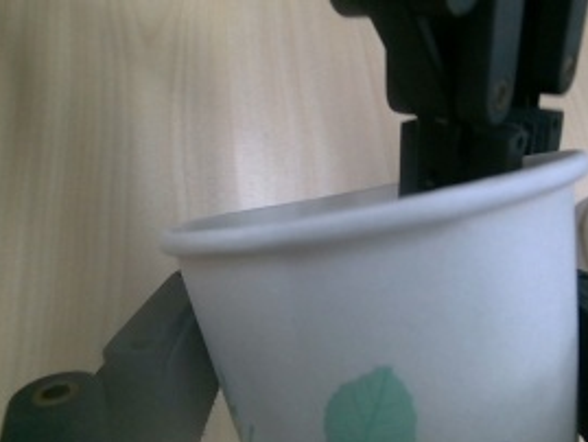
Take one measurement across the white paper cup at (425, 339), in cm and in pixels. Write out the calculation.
Actual span ≈ 5.5 cm
Endpoints: (206, 339), (575, 339)
Apparent span = 575 - 206 = 369 px
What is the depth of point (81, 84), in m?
0.204
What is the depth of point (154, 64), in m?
0.221
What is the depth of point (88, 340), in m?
0.167
